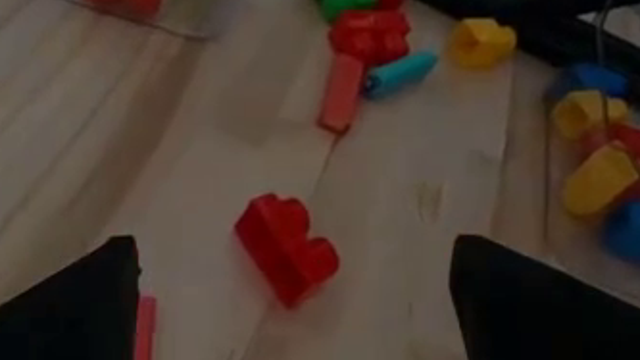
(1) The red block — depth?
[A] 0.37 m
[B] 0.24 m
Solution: [A] 0.37 m
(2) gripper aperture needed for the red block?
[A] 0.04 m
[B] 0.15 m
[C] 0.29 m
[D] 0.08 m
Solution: [A] 0.04 m
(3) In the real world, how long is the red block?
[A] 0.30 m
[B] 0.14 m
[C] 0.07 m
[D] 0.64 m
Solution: [C] 0.07 m
